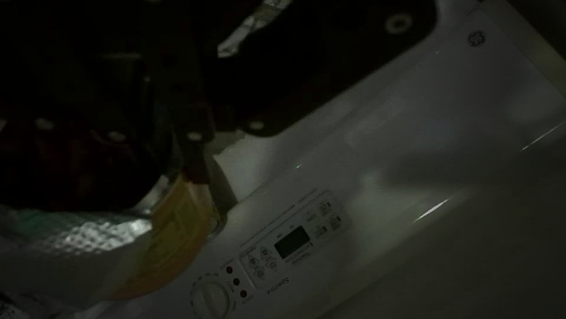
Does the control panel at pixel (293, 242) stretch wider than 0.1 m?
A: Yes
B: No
B
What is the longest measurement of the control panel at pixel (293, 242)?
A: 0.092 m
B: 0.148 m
B
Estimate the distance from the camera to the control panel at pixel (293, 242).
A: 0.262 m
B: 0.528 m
B
